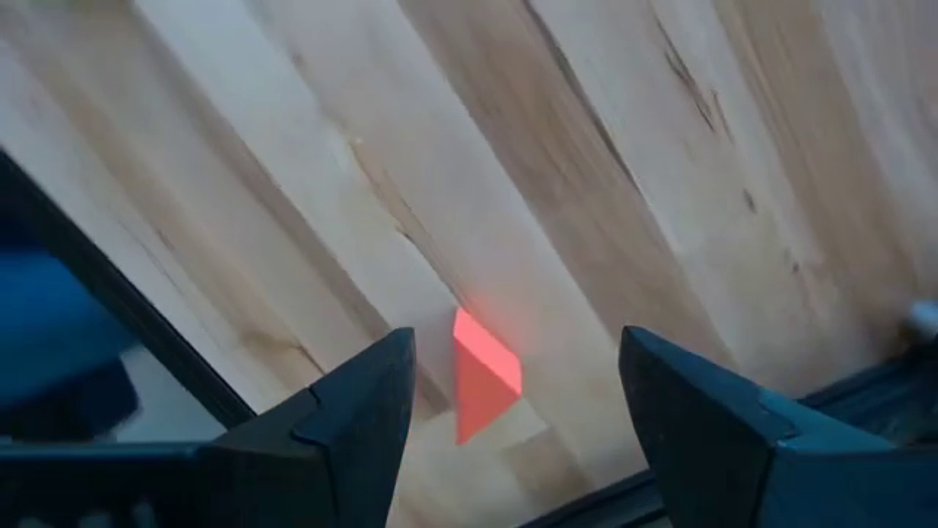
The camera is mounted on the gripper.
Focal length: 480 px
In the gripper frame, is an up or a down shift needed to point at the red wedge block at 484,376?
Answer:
Move the gripper down.
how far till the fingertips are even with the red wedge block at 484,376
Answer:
Estimated 8.4 cm.
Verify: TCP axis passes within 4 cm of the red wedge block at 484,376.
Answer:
no
